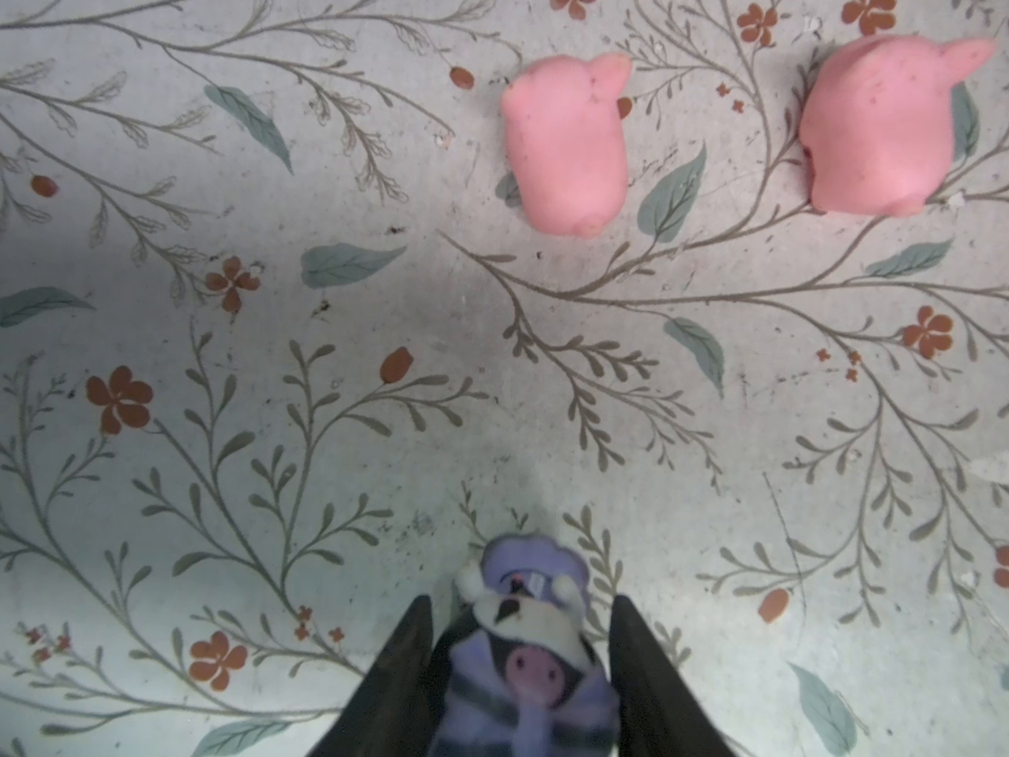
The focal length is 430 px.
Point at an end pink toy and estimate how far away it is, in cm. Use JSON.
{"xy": [559, 103], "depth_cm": 10.5}
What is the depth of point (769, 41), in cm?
13.2
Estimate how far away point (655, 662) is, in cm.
7.3
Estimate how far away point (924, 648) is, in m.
0.130
